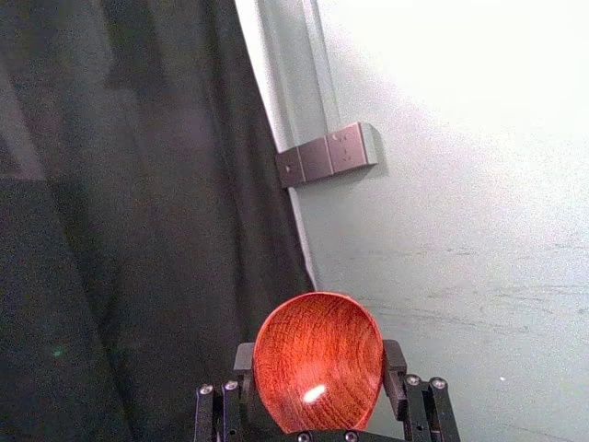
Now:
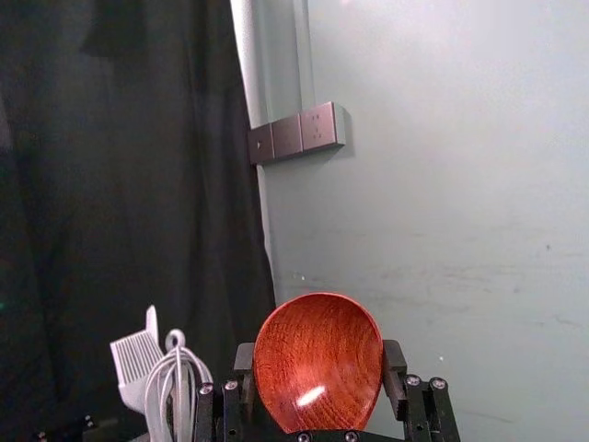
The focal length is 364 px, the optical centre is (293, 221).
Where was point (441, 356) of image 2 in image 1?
[501, 377]
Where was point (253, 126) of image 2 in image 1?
[280, 150]
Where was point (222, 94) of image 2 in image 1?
[245, 121]
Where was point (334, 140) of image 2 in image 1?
[365, 161]
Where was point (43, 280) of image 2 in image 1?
[104, 332]
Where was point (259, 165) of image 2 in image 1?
[290, 188]
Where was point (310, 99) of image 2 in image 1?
[335, 118]
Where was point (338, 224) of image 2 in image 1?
[378, 244]
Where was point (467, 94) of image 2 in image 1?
[505, 104]
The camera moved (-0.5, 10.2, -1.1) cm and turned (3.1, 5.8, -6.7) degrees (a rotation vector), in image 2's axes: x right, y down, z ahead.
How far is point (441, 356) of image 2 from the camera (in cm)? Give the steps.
Same point in image 1: (501, 377)
Lens distortion: small
With the camera's turn undone = (501, 377) rotated by (-3.1, -5.8, 6.7) degrees = (439, 413)
Shift in y = 413 - 356 = 57 px
Pixels from centre = 413 - 221 = 192 px
Depth = (focal length * move down - pixels from centre * move ahead) / shift = (364 * 10.2 - 192 * (-1.1)) / 57 = (3712.8 - (-211.2)) / 57 = 3924 / 57 = 68.8 cm
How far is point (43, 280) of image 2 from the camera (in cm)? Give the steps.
Same point in image 1: (104, 332)
Lens distortion: small
With the camera's turn undone = (104, 332) rotated by (-3.1, -5.8, 6.7) degrees = (36, 335)
Shift in y = 335 - 280 = 55 px
Pixels from centre = 335 - 221 = 114 px
Depth = (focal length * move down - pixels from centre * move ahead) / shift = (364 * 10.2 - 114 * (-1.1)) / 55 = (3712.8 - (-125.4)) / 55 = 3838.2 / 55 = 69.8 cm
